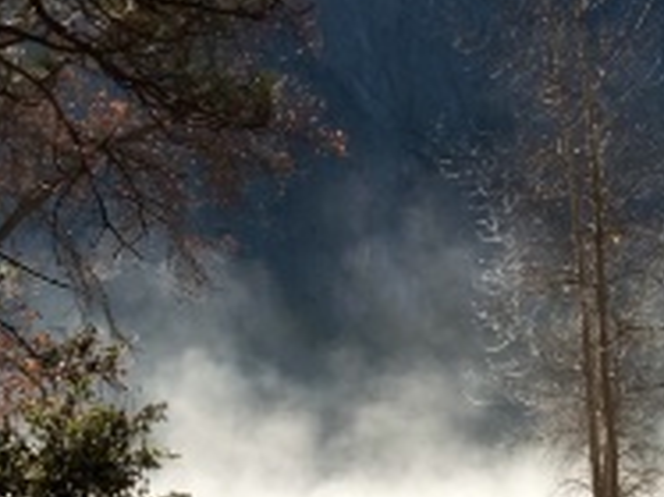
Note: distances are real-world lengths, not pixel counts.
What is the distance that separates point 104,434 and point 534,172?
13466 mm

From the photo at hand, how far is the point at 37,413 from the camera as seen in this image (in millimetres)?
4467

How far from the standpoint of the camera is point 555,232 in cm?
1776

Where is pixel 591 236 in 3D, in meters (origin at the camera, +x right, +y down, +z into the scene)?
(2.98, -0.14, 17.00)

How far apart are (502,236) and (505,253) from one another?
228 mm

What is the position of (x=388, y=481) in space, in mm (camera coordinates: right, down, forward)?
(2644, 10237, 66594)

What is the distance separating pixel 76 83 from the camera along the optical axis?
43.3ft

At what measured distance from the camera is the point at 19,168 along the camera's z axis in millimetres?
11612

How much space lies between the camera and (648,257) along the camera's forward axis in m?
17.2

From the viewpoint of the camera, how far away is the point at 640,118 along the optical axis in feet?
62.3

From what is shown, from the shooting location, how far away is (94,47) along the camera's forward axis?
5588 mm

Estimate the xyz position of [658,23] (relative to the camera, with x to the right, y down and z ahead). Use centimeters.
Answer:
(394, -271, 1777)

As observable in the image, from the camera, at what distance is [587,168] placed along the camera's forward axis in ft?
56.0

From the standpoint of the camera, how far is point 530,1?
1726 centimetres

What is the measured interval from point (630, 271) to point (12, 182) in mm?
7522
